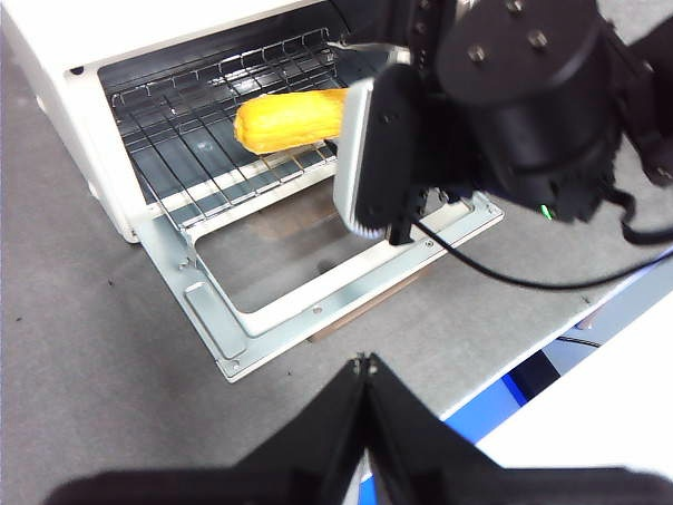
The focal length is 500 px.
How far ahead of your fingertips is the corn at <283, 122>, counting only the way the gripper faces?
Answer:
roughly 31.8 centimetres
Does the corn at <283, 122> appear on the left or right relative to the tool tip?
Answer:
left
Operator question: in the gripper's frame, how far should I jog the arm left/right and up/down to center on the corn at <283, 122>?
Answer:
left 6.6 centimetres, then up 3.9 centimetres
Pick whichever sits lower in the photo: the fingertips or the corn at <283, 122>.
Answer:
the fingertips
